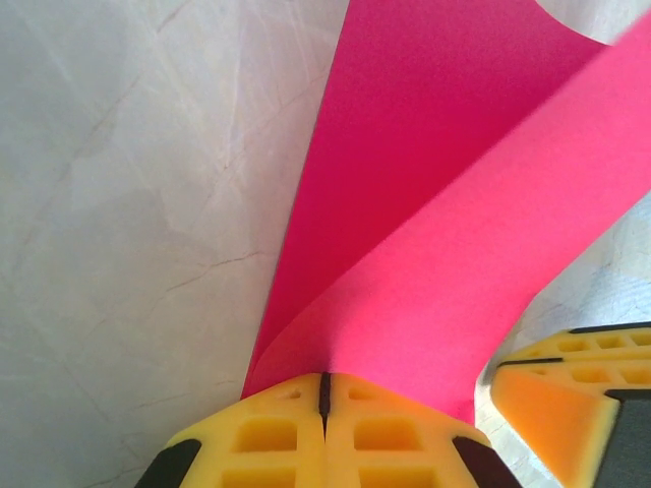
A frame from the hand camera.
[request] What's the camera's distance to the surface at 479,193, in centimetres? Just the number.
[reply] 9.7
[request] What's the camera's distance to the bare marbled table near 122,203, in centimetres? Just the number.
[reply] 5.1
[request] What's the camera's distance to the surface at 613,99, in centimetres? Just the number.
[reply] 11.9
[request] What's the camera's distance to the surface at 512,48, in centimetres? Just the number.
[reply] 8.5
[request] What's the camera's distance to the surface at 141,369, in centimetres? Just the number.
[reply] 6.0
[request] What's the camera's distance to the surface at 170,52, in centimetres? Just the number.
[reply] 4.9
